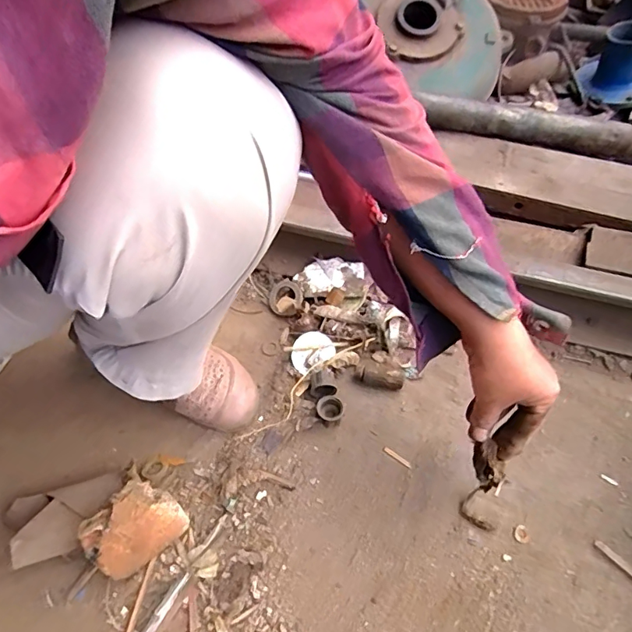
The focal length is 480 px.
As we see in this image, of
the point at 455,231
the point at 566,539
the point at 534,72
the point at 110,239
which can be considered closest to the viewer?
the point at 110,239

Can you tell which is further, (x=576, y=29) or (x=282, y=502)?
(x=576, y=29)

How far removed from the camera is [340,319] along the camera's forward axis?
61.1cm

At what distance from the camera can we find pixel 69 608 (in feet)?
1.419

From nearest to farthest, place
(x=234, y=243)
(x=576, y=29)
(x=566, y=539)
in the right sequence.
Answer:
1. (x=234, y=243)
2. (x=566, y=539)
3. (x=576, y=29)

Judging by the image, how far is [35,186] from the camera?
198mm

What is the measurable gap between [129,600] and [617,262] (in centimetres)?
71.5

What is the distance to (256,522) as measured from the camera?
484 mm

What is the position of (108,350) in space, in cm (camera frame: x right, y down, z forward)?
(-19.2, 3.3, 44.4)

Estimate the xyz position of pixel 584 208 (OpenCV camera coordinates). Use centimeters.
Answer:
(40.9, -16.3, 73.6)

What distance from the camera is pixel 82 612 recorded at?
1.416 ft

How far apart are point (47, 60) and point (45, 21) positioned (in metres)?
0.011

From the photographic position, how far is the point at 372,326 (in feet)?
1.988

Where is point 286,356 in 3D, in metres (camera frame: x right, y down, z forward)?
(-0.037, 0.052, 0.598)

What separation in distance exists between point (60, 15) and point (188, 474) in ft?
1.453

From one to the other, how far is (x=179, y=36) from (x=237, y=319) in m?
0.443

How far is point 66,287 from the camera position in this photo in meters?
0.245

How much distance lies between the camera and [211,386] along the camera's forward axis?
0.538 meters

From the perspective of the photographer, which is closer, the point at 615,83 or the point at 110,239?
the point at 110,239

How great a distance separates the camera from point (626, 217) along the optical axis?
727 mm

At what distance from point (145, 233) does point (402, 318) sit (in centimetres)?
44.0

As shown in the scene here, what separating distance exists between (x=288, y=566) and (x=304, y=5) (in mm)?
455

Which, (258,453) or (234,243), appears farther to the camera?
(258,453)
